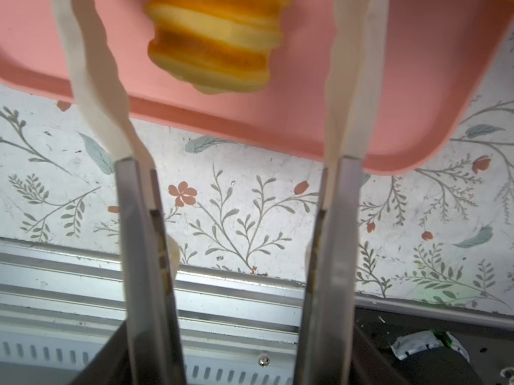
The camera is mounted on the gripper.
**Question:** To hold on to the part of the pink tray near (x=2, y=39) with a single half-width crop, which side should I cut away, left or right?
**Answer:** right

**Question:** If the pink tray near (x=2, y=39) is the target, which direction of camera turn would correct the aim, right or left?
**Answer:** left

